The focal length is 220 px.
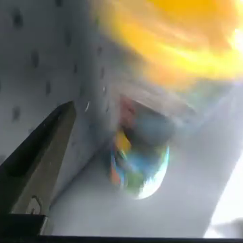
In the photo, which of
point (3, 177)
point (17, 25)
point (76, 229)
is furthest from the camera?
point (76, 229)

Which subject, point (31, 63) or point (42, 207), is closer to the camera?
point (42, 207)

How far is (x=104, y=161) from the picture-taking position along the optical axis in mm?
259

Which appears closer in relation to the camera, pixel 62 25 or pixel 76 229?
pixel 62 25

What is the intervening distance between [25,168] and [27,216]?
2.6 centimetres

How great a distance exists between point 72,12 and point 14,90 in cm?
5.5

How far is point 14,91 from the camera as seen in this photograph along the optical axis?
130 millimetres

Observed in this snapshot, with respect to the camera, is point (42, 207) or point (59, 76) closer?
point (42, 207)

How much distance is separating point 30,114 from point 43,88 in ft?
0.063

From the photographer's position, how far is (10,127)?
141 millimetres

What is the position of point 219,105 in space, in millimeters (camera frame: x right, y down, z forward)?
(138, -22, 300)

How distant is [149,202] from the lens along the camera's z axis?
227 mm

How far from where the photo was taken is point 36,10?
4.51 inches

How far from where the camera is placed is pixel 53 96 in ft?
0.518

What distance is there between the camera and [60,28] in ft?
0.432

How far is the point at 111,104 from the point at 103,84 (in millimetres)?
36

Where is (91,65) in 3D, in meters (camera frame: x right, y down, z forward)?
(-0.022, -0.042, 0.174)

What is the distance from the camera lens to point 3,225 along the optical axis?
6.4 centimetres

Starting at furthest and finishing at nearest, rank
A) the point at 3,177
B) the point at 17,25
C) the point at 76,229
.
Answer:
1. the point at 76,229
2. the point at 17,25
3. the point at 3,177

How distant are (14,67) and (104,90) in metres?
0.094

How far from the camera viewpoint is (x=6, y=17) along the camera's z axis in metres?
0.105

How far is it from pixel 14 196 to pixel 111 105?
0.167m

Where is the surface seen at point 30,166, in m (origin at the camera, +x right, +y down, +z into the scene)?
(-0.033, 0.017, 0.086)
